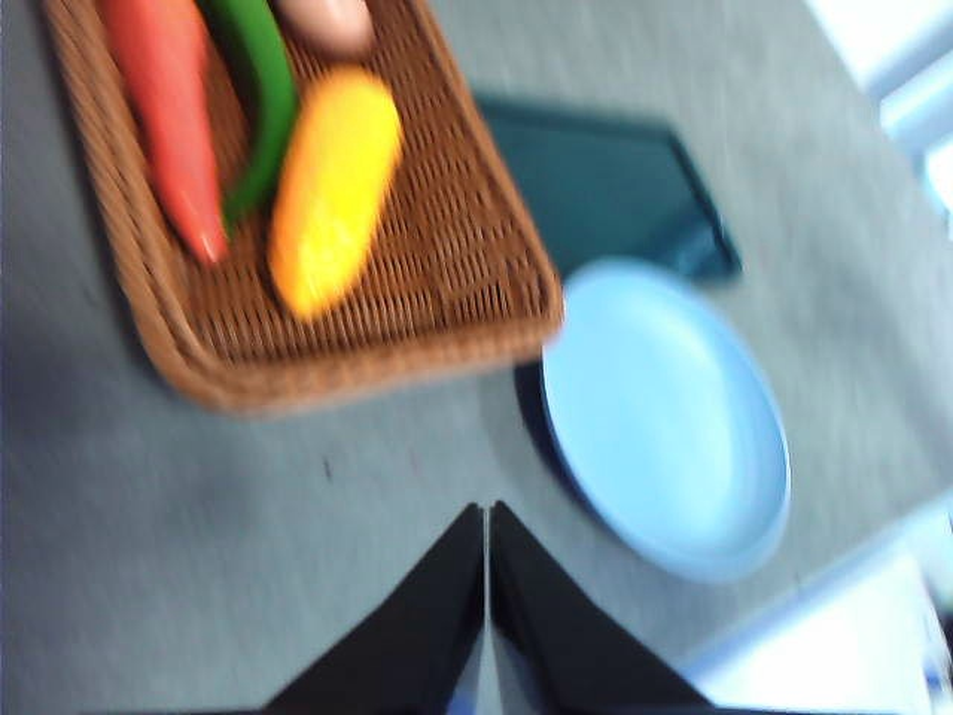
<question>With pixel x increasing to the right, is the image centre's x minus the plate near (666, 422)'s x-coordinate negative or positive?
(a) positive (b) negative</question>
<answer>b</answer>
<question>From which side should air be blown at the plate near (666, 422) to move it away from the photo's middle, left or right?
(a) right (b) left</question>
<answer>b</answer>
